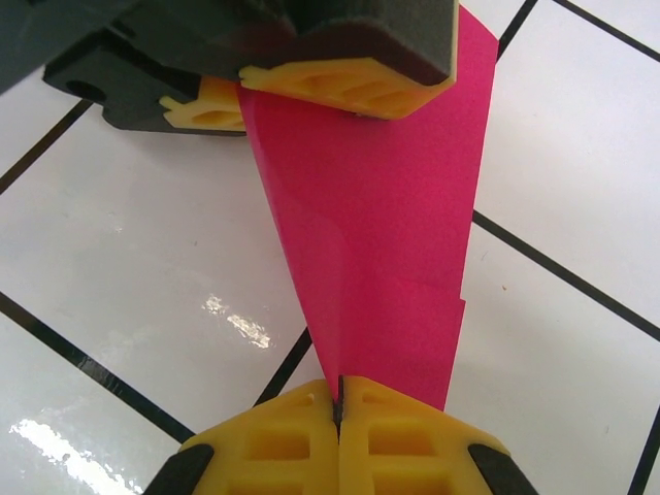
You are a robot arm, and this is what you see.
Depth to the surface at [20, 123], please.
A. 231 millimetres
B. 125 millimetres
B
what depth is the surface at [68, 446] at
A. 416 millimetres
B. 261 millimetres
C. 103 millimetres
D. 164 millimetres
C
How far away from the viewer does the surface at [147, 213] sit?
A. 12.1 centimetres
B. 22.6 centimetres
A
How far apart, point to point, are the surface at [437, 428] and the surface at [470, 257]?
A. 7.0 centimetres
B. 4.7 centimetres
A
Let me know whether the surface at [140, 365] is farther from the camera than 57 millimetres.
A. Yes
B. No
A
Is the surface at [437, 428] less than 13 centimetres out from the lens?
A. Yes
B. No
A
